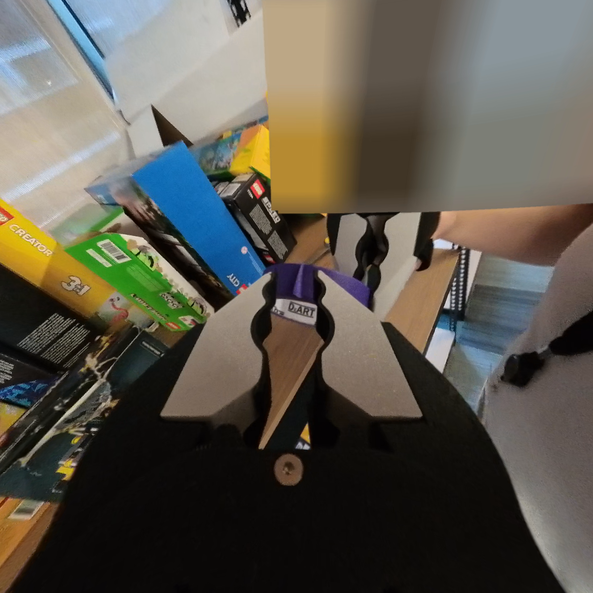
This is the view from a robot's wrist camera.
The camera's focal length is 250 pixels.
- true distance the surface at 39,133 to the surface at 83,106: 10.8 cm.
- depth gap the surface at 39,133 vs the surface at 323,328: 41.1 cm.
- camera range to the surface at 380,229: 22.8 cm.
